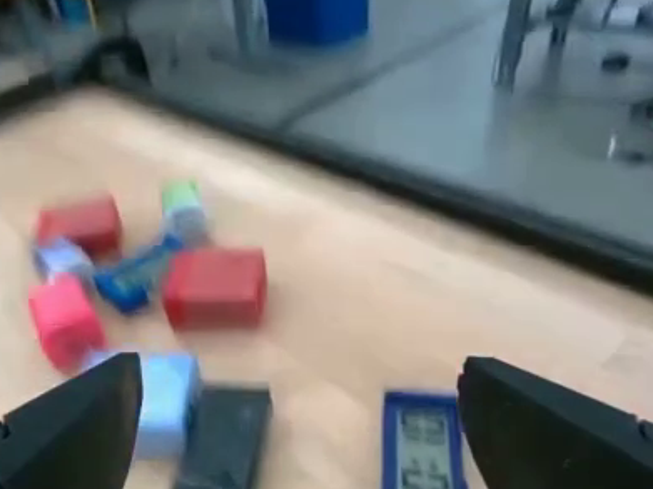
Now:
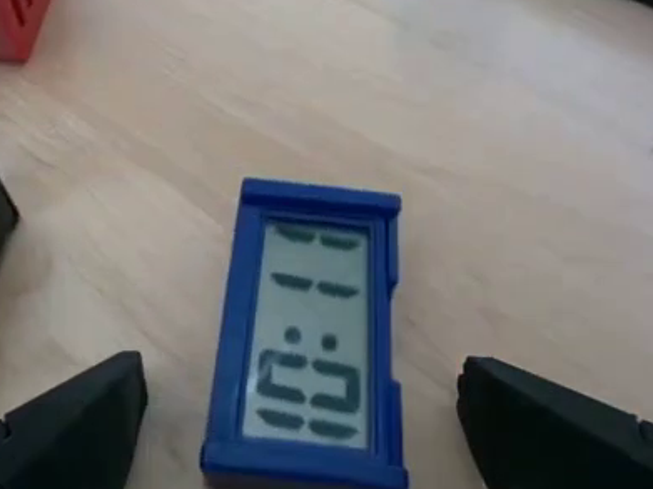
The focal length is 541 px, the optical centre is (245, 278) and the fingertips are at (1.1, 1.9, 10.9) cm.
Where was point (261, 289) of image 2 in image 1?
[398, 441]
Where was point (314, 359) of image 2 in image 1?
[427, 473]
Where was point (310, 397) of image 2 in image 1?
out of view
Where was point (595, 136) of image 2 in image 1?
[570, 358]
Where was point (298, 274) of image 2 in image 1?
[415, 433]
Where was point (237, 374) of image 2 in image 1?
[393, 477]
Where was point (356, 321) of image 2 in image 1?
[444, 454]
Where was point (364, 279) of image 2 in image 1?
[447, 434]
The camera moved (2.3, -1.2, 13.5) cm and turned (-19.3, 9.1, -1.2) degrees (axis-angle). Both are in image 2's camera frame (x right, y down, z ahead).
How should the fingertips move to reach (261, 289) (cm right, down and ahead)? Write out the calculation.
In image 1: (398, 441)
Lens distortion: too large to triangulate
Depth by eye ≈ 9.8 cm
Right of the camera = (x - centre x) × depth / focal length = (261 - 245) × 9.8 / 541 = 0.3 cm
Down from the camera = (y - centre y) × depth / focal length = (289 - 278) × 9.8 / 541 = 0.2 cm
Offset = (right, down, depth) - fingertips = (0.3, 0.2, 9.8) - (1.1, 1.9, 10.9) = (-0.8, -1.7, -1.1) cm
Would the fingertips close on that exact spot? no
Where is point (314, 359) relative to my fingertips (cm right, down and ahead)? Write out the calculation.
In image 1: (427, 473)
Lens distortion: small
Without the rotation = (427, 473) rotated by (19.3, -9.1, 1.2) degrees = (325, 282)
Shift in y = 282 - 359 = -77 px
Pixels from centre = 282 - 278 = 4 px
Depth = (focal length × move down - pixels from centre × move ahead) / shift = (541 × (-1.2) - 4 × 13.5) / (-77) = (-649.2 - 54) / (-77) = -703.2 / (-77) = 9.1 cm
Right of the camera = (x - centre x) × depth / focal length = (314 - 245) × 9.1 / 541 = 1.2 cm
Down from the camera = (y - centre y) × depth / focal length = (359 - 278) × 9.1 / 541 = 1.4 cm
Offset = (right, down, depth) - fingertips = (1.2, 1.4, 9.1) - (1.1, 1.9, 10.9) = (0.1, -0.5, -1.8) cm
Would the fingertips close on that exact spot? maybe
